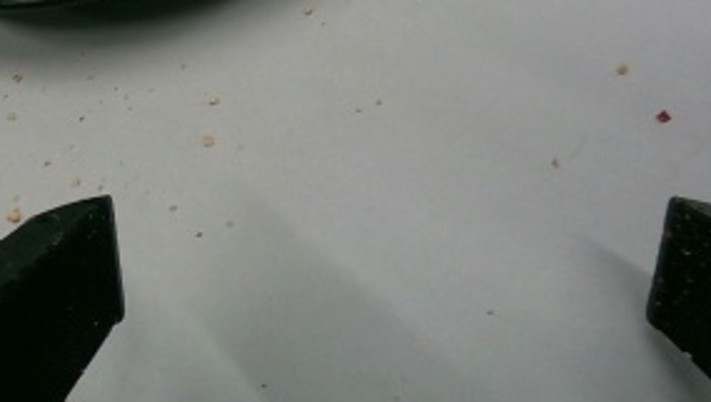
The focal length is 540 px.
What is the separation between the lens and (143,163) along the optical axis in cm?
13.8

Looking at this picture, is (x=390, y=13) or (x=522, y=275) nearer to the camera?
(x=522, y=275)

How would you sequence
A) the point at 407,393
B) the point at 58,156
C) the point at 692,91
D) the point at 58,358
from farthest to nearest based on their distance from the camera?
the point at 58,156
the point at 692,91
the point at 407,393
the point at 58,358

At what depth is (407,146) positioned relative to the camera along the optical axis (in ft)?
0.420

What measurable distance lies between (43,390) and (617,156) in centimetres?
11.3

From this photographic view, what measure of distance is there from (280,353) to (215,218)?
36 millimetres

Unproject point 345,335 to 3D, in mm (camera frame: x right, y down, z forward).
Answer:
(-2, 26, 109)

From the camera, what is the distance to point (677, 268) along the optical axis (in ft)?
0.264

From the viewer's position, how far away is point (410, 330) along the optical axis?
0.352ft

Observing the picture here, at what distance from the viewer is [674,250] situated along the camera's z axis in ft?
0.264

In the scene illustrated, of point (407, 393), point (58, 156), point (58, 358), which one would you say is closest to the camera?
point (58, 358)

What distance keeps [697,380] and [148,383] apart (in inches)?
3.97

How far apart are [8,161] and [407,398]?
0.124 meters

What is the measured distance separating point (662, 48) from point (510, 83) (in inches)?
1.44

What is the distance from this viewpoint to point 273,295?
4.53 inches

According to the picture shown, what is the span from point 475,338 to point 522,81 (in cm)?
6.4

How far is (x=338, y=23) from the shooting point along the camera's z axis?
151 millimetres

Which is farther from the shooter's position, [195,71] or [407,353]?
[195,71]

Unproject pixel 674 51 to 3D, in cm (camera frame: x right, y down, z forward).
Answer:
(7.6, -3.6, 12.9)

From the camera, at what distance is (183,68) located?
0.501ft

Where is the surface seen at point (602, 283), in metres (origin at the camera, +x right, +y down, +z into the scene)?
(0.047, 0.015, 0.106)

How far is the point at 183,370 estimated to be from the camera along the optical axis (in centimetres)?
11.0

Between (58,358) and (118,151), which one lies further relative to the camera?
(118,151)
